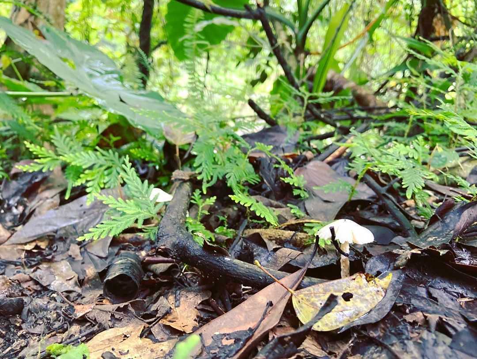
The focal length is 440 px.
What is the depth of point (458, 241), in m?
0.280
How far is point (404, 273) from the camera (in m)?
0.256
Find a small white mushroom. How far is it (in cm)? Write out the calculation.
Position in the image: (346, 238)
Endpoints: (343, 219), (349, 276)
Span in the image = √((349 - 343)² + (276 - 219)²) = 57 px
Real span ≈ 3.4 cm
Depth = focal length × real span / span in the image = 440 × 3.4 / 57 = 26.2 cm
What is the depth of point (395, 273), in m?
0.255
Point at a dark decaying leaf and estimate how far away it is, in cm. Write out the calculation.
Position in the image: (64, 220)
Endpoints: (5, 243), (118, 195)
Span in the image = √((118 - 5)² + (243 - 195)²) = 123 px
Real span ≈ 10.7 cm
Depth = focal length × real span / span in the image = 440 × 10.7 / 123 = 38.3 cm
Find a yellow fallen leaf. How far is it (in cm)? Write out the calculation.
Position in the image: (347, 299)
Endpoints: (296, 311), (388, 285)
Span in the image = √((388 - 296)² + (311 - 285)²) = 96 px
Real span ≈ 5.2 cm
Depth = focal length × real span / span in the image = 440 × 5.2 / 96 = 23.8 cm
